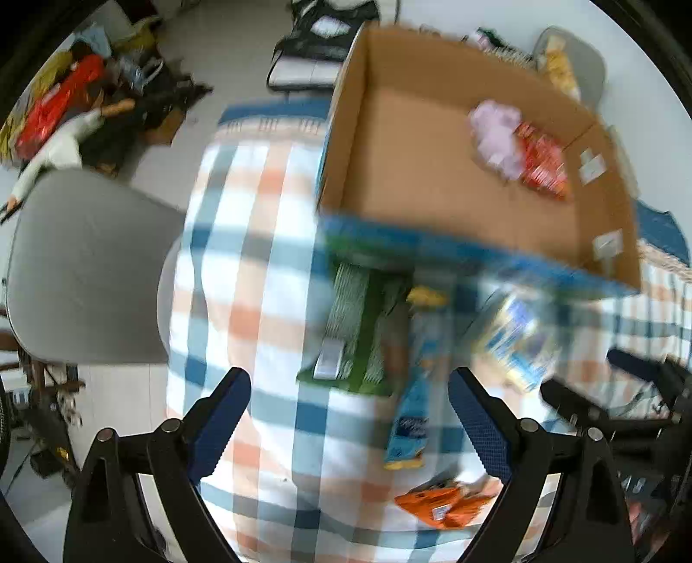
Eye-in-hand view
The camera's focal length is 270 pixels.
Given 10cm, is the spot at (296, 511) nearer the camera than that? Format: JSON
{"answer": false}
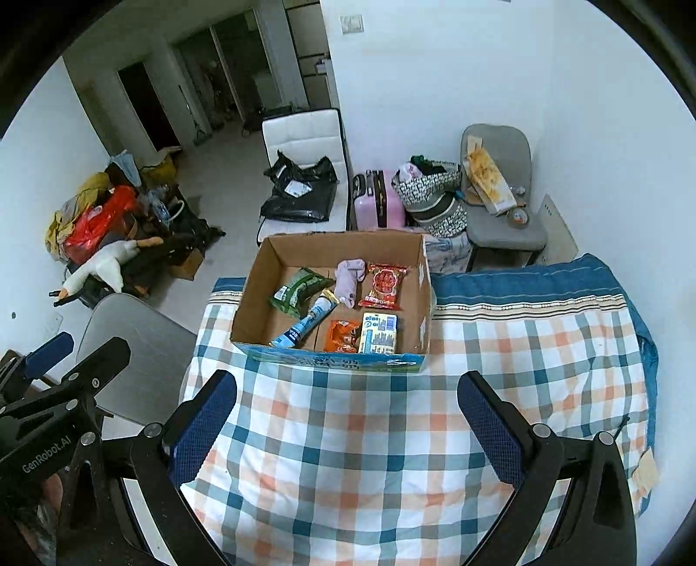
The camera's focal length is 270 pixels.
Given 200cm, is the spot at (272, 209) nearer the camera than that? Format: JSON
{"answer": true}
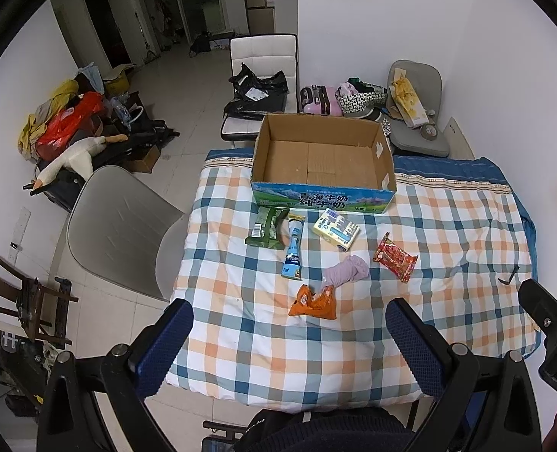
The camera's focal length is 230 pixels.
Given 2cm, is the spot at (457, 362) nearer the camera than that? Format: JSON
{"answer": false}
